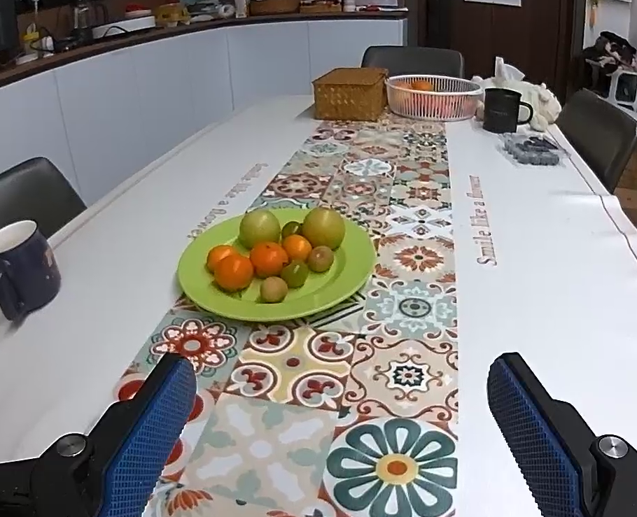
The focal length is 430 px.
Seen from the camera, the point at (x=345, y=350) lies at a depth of 37.8 cm.
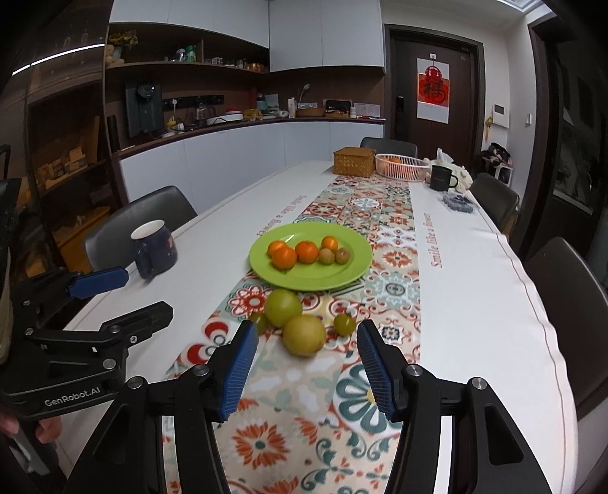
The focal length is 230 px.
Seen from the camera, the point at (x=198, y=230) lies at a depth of 56.0 cm.
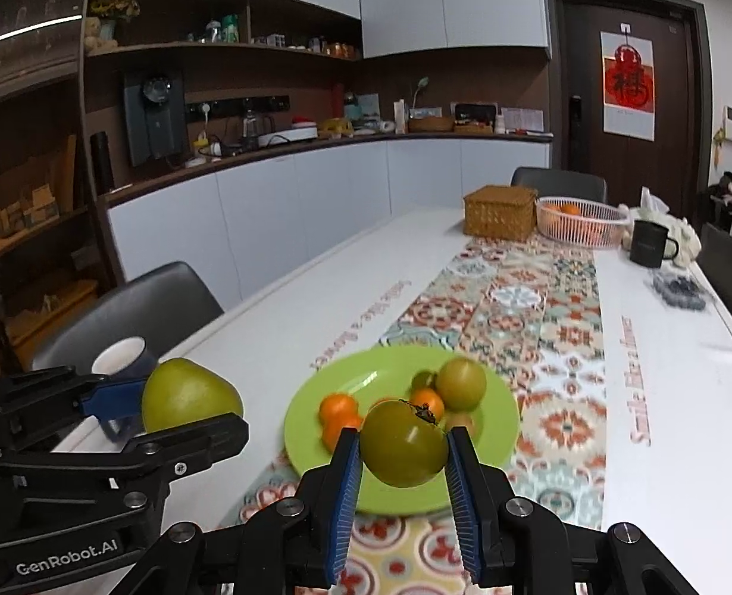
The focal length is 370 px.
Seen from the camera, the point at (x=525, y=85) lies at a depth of 168.8 cm.
